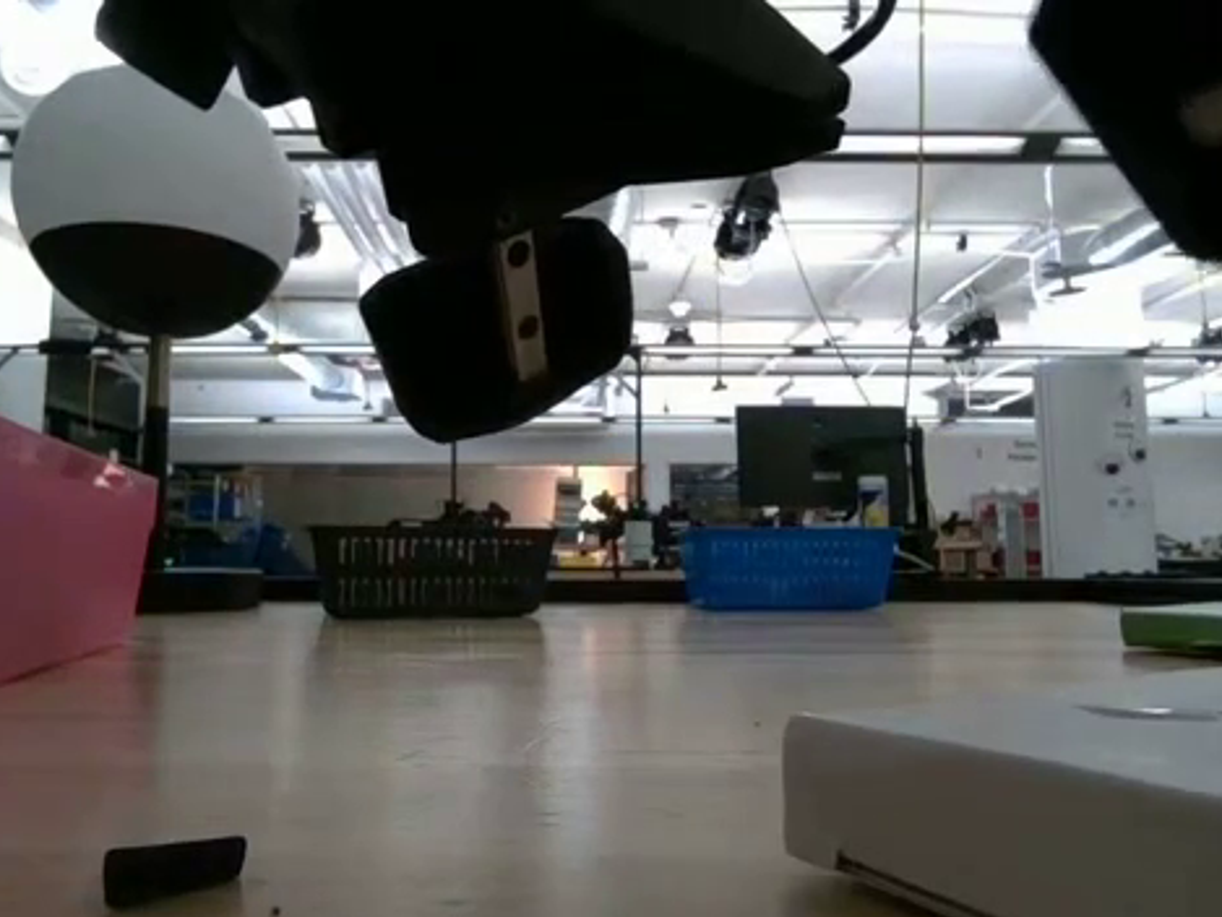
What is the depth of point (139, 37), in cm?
23.7
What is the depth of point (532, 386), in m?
0.21
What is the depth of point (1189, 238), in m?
0.14
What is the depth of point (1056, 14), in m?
0.12
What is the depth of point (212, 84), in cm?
25.4
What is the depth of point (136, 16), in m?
0.23
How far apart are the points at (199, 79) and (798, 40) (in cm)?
20.6
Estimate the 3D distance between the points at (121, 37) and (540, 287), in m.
0.14
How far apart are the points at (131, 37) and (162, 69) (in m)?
0.01
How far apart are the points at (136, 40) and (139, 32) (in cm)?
0.2
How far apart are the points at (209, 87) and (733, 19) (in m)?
0.20
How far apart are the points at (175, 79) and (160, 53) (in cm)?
0.8
